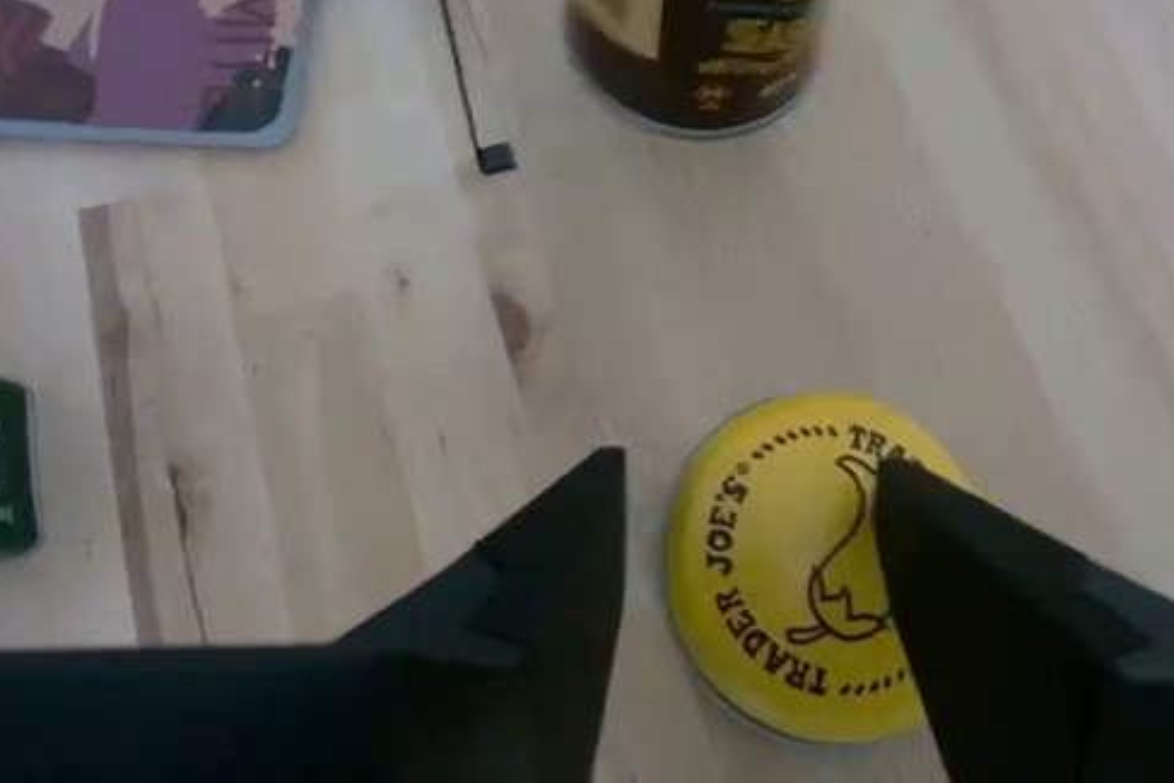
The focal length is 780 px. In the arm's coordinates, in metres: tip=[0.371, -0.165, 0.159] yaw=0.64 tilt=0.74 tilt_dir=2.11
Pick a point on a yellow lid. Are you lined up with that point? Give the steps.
Yellow lid: pixel (806, 586)
Where the gripper would land if lowered straight down: (749, 499)
Offset right in the image ≈ 0.008 m
Offset up in the image ≈ -0.012 m
Image right, in the arm's axes = (cos(yaw), sin(yaw)) = (cos(0.64), sin(0.64)) = (0.802, 0.597)
Image up, in the arm's axes = (-sin(yaw), cos(yaw)) = (-0.597, 0.802)
Move = offset right × image right + offset up × image up = 0.008 × (0.802, 0.597) + (-0.012) × (-0.597, 0.802) = (0.014, -0.005) m
New position = tip + move = (0.371, -0.165) + (0.014, -0.005) = (0.385, -0.170) m
Length of the move = √(0.014² + (-0.005)²) = 0.015 m
Lined up (within 0.02 m)? 0.015 < 0.02, so yes
